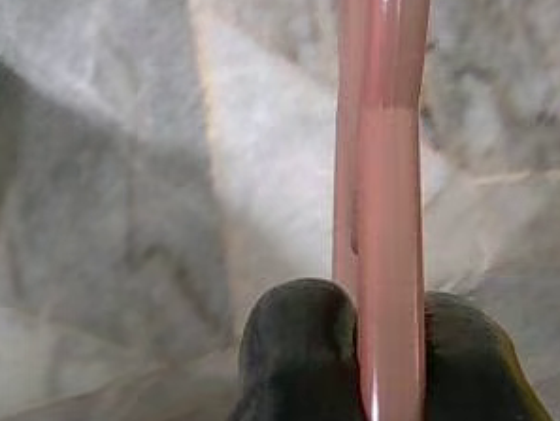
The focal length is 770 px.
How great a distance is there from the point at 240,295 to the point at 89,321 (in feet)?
0.468

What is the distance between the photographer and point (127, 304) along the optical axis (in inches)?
27.61

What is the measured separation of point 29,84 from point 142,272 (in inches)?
8.66

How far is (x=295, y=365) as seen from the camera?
72 millimetres

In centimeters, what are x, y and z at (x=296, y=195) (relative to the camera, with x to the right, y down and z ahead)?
(1.5, -1.2, 70.3)

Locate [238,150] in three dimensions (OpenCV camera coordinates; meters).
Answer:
(-0.039, -0.055, 0.719)

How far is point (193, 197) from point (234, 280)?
0.289ft

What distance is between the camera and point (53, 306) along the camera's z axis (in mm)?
710

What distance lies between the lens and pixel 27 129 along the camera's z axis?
750 millimetres

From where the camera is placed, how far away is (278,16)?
0.743 m

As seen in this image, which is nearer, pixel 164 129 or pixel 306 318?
pixel 306 318

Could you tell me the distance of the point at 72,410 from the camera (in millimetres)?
688

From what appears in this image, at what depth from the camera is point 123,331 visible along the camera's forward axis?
697 mm

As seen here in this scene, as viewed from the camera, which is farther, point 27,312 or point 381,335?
point 27,312

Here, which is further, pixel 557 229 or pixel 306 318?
pixel 557 229

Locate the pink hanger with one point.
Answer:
(379,125)

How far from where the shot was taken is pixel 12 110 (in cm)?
75.6

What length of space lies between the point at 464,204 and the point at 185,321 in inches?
10.85
